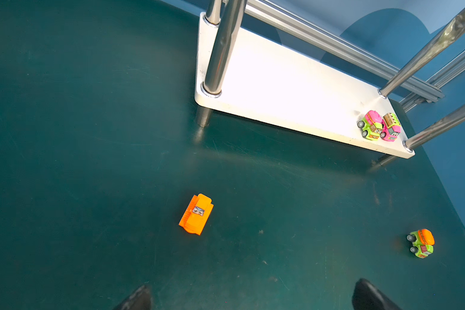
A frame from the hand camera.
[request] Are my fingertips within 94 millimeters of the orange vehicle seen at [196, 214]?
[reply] no
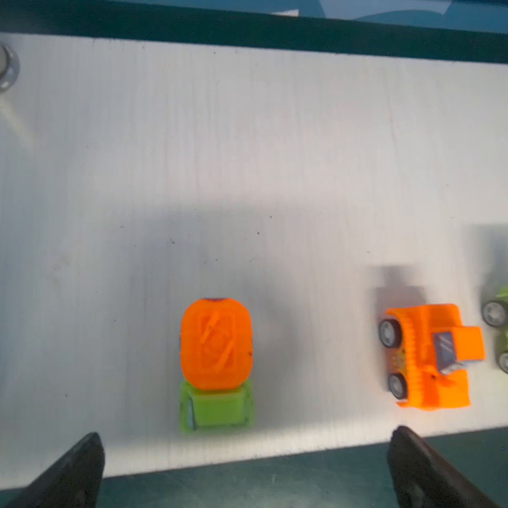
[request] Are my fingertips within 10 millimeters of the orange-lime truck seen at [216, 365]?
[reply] no
